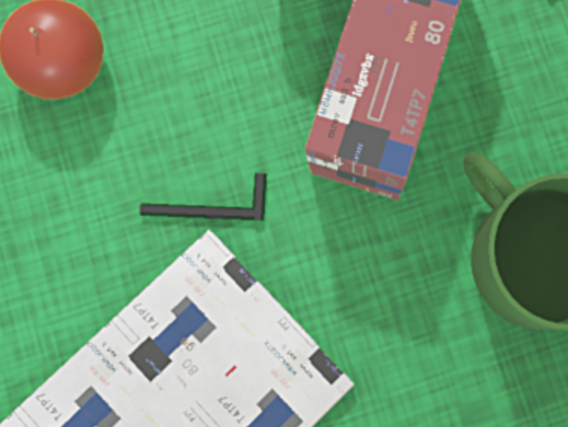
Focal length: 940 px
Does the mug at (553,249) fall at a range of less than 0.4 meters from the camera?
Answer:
No.
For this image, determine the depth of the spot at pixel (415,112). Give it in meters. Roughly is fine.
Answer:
0.55 meters.
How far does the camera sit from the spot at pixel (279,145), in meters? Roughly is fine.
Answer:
0.64 meters.
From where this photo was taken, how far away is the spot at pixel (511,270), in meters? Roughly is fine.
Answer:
0.62 meters.
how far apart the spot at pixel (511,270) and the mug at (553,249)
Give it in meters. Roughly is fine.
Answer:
0.03 meters.
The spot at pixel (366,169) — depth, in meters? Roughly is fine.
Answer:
0.55 meters.
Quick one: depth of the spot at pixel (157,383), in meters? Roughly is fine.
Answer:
0.62 meters.
